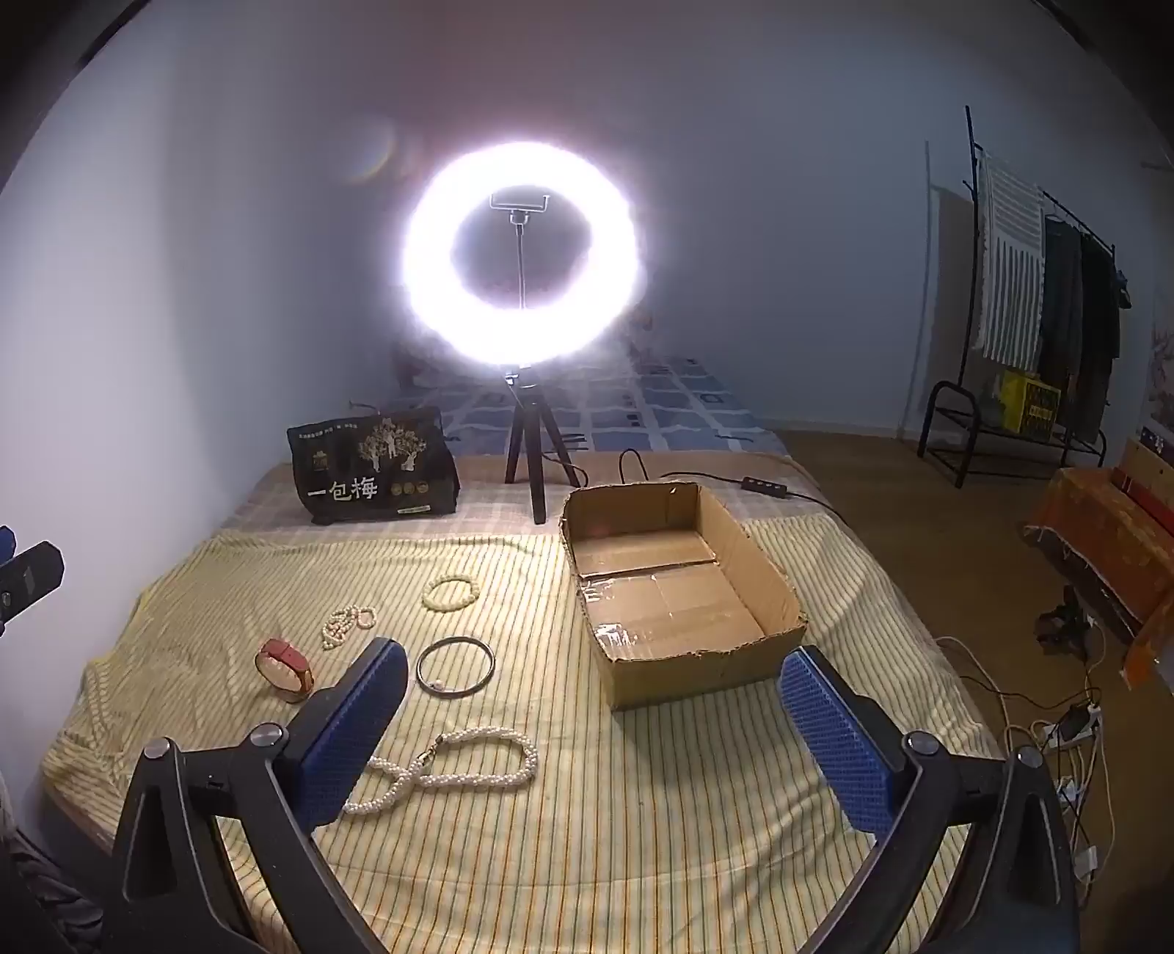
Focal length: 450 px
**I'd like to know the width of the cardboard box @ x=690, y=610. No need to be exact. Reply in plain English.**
The physical width of the cardboard box @ x=690, y=610 comes out to 19 centimetres.

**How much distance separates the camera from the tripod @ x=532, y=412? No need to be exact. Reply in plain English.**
From the viewpoint of this photo, the tripod @ x=532, y=412 is 58 centimetres away.

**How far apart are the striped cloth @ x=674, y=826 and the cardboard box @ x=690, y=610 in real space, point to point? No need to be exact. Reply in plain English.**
The distance of the striped cloth @ x=674, y=826 from the cardboard box @ x=690, y=610 is about 22 centimetres.

